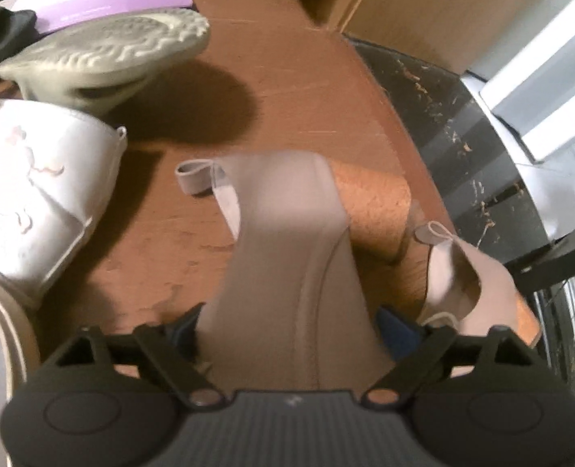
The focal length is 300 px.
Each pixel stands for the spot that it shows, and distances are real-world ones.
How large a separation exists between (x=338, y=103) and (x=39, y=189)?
0.823ft

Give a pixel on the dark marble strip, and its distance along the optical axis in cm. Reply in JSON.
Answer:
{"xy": [452, 123], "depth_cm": 34.2}

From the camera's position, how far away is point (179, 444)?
0.042 meters

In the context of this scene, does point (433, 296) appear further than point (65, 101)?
Yes

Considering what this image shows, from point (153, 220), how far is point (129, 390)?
0.412ft

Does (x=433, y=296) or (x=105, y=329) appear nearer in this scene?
(x=105, y=329)

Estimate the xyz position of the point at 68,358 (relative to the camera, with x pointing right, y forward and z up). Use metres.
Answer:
(-0.068, 0.069, -0.038)

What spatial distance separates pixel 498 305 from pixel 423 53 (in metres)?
0.416

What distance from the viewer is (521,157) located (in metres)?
0.421

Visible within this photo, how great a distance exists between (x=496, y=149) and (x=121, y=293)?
0.504 meters

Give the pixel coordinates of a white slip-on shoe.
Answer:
(26,196)

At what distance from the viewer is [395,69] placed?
1.119 feet

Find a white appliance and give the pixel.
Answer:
(553,82)

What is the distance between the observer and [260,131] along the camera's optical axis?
0.218 m

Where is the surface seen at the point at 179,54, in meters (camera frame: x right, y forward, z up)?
(-0.048, 0.110, 0.079)

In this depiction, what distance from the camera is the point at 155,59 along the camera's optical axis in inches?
3.99

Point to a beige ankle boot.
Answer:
(290,253)

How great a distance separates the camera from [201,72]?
0.742 feet

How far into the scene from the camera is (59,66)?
8.8 centimetres

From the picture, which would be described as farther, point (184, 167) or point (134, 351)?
point (184, 167)

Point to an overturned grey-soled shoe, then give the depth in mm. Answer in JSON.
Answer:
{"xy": [108, 55], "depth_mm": 92}

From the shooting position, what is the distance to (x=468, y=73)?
1.539 feet
